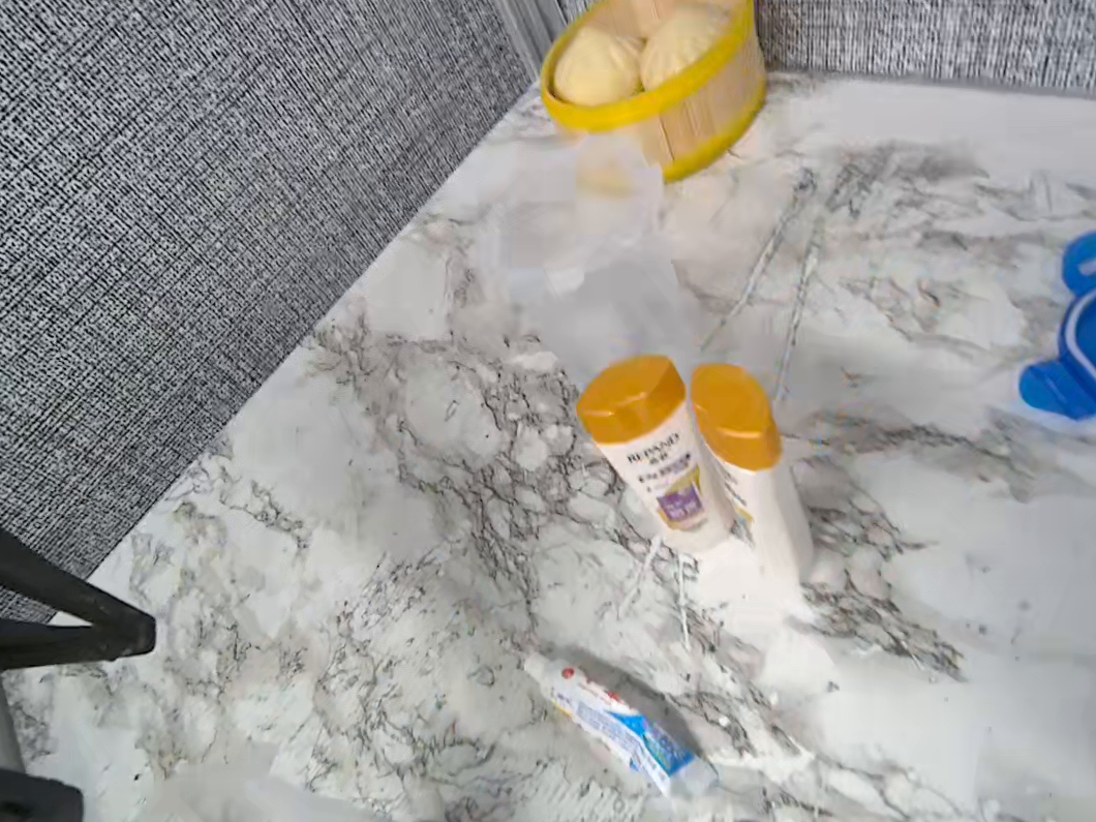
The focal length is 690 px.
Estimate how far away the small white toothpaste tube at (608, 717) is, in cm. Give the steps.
Actual size ≈ 10.2 cm
Edges: (531, 655), (702, 793)
Apparent size = √((702 − 531)² + (793 − 655)²) = 220 px
Depth = focal length × actual size / apparent size = 690 × 10.2 / 220 = 32.0 cm
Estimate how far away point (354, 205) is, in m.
0.670
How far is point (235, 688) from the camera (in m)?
0.440
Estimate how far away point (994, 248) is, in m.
0.385
